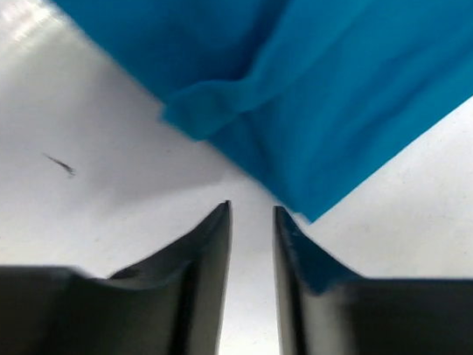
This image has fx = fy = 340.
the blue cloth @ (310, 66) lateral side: right
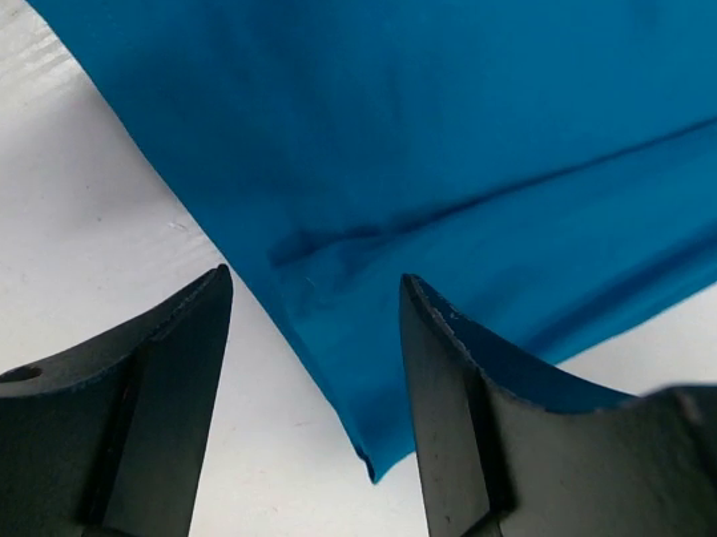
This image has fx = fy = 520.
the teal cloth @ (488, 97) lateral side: right
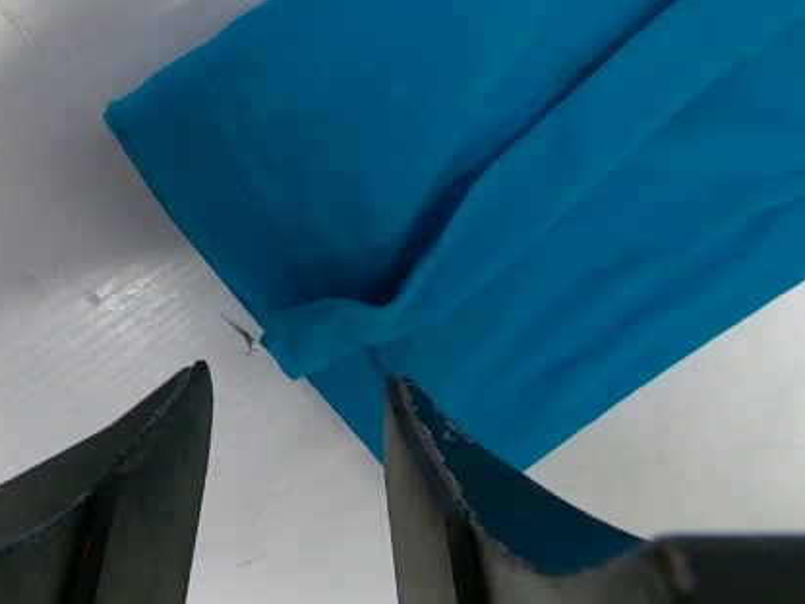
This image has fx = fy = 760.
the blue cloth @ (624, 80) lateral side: right
